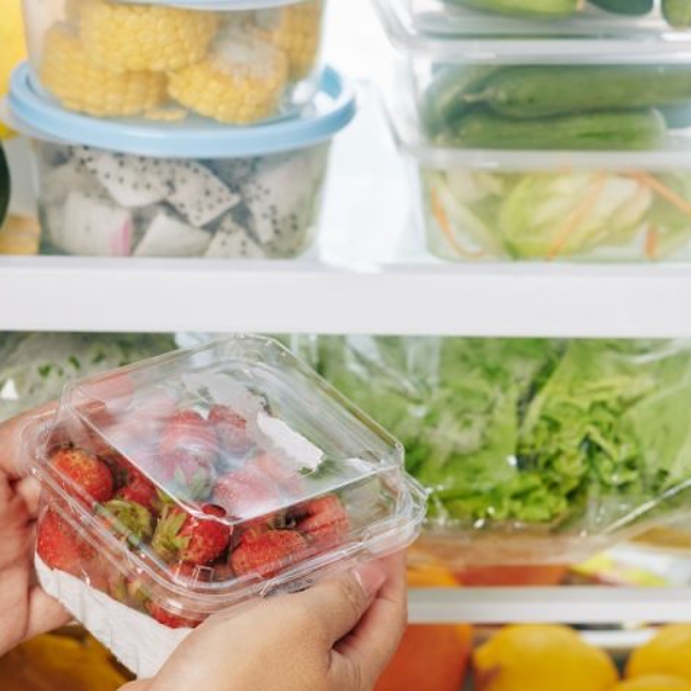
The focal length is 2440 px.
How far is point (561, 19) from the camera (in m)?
1.17
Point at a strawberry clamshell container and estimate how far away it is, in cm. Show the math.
Pixel: (209, 490)
Edge pixels: (38, 529), (400, 448)
Apparent size = sqrt((400 - 38)^2 + (529 - 448)^2) = 371 px
Actual size: about 15.1 cm
Depth = focal length * actual size / apparent size = 2440 * 15.1 / 371 = 99.3 cm
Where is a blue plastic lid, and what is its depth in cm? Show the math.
Pixel: (184, 130)
Edge pixels: (5, 118), (346, 124)
Apparent size = sqrt((346 - 5)^2 + (124 - 118)^2) = 341 px
Actual size: about 15.8 cm
Depth = focal length * actual size / apparent size = 2440 * 15.8 / 341 = 113.1 cm
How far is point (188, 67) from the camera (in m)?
1.12
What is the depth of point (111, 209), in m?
1.15
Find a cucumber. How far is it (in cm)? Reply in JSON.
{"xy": [595, 88], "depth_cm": 116.0}
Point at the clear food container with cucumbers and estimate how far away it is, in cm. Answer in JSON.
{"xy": [575, 150], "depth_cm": 117.5}
